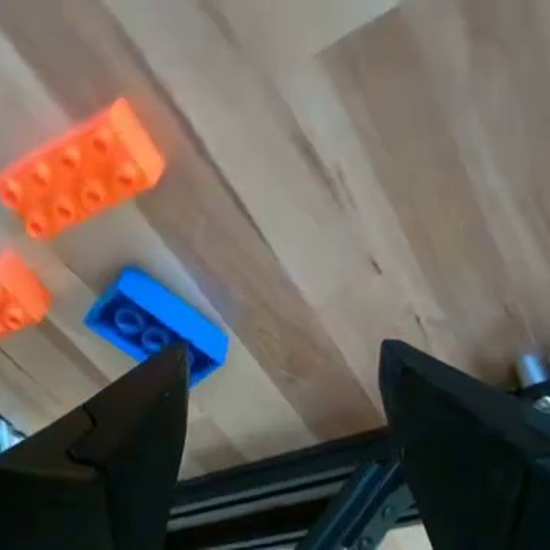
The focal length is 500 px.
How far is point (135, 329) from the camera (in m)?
0.24
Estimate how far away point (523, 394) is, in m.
0.24
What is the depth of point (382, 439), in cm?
29.0
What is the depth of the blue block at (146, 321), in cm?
25.4
